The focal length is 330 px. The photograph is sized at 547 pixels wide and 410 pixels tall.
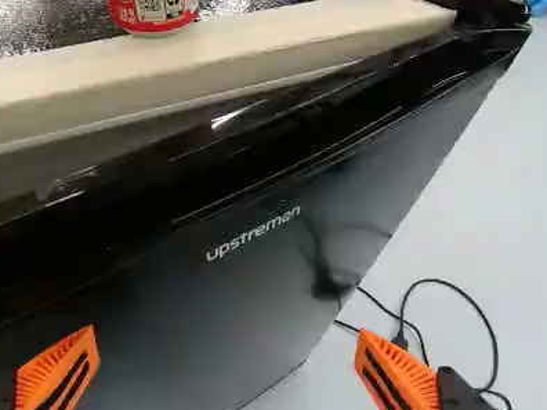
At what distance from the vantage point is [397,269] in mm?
1118

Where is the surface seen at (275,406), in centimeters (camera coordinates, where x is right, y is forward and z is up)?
(1.0, 76.9, -50.7)

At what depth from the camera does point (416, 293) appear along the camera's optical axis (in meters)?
1.068

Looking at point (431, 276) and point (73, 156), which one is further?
point (431, 276)

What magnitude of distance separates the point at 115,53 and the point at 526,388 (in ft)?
3.918

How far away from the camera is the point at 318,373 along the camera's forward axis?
33.42 inches

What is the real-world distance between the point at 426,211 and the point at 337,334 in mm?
622

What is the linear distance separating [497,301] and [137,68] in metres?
1.226

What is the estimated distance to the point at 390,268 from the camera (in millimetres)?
1118

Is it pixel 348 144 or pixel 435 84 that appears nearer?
pixel 348 144

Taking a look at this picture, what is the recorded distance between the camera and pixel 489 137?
1660 millimetres

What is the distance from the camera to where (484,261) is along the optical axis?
118.3 centimetres

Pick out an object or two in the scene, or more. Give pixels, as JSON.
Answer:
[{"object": "fridge door", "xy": [234, 296]}]

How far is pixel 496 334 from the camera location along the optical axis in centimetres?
100.4

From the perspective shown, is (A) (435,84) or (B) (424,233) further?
(B) (424,233)

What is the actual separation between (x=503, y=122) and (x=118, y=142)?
1.927 m

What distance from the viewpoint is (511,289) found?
112.0 cm

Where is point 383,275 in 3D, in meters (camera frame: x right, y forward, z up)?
(0.347, 1.096, -0.230)
